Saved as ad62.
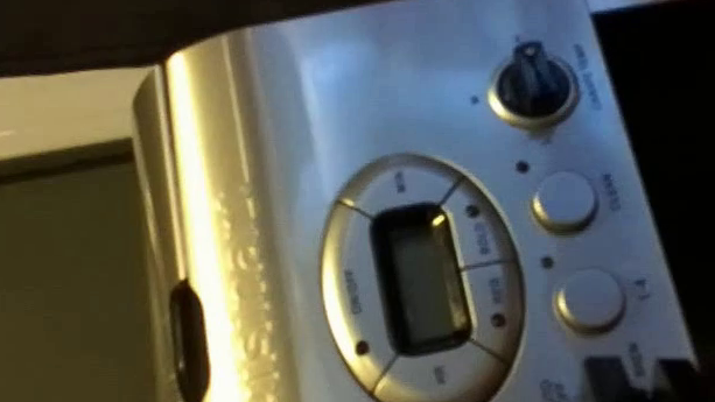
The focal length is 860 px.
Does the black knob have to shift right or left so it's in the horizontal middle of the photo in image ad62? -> left
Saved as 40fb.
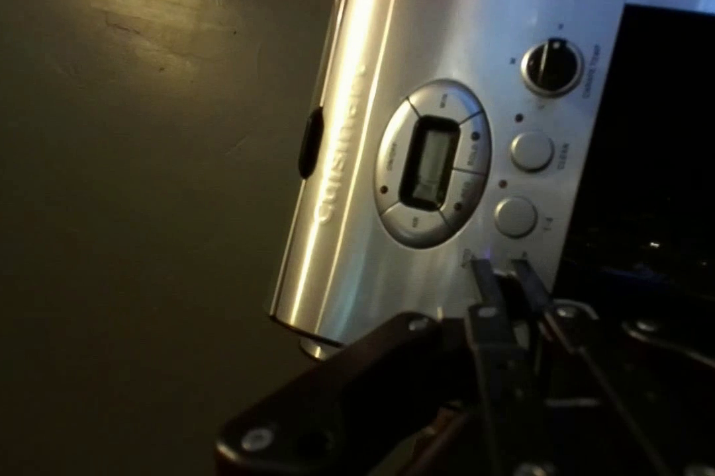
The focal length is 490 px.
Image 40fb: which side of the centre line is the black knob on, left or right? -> right
